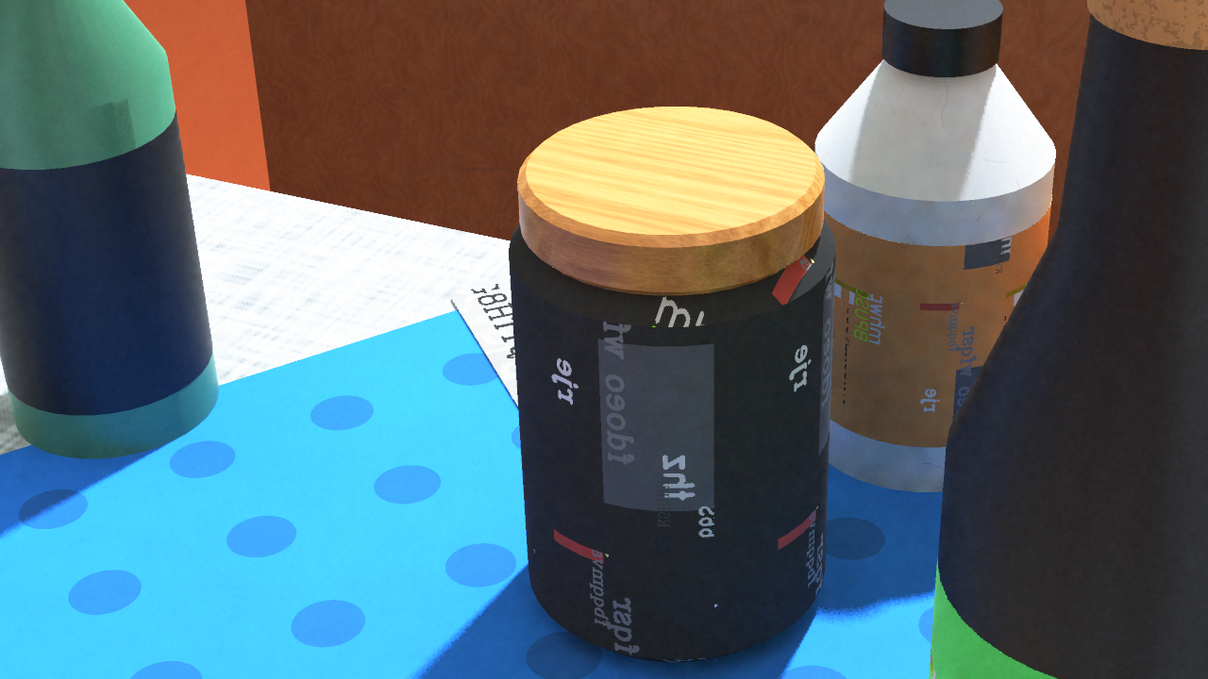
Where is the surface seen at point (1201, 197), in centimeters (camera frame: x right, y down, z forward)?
(8.3, -2.0, 27.1)

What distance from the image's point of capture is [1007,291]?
1.681 feet

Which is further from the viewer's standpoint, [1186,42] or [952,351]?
[952,351]

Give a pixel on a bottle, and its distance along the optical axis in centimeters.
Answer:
(927, 234), 49.9 centimeters

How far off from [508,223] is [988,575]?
0.575 m

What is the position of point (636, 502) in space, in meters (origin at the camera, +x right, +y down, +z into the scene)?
(0.007, 0.037, 0.451)

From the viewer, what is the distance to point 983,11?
1.628ft

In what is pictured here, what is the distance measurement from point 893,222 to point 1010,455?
0.688 ft

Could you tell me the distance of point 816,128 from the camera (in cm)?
77.2

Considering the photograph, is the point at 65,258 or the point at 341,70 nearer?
the point at 65,258

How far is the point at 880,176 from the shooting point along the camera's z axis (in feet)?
1.637

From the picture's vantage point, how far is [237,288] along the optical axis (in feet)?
2.136

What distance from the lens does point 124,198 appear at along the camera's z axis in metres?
0.531

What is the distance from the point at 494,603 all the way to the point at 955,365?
136 millimetres

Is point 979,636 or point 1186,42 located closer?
point 1186,42

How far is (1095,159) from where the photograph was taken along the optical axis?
0.278 m

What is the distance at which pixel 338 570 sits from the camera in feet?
1.700

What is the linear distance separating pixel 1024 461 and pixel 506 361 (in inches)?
12.73
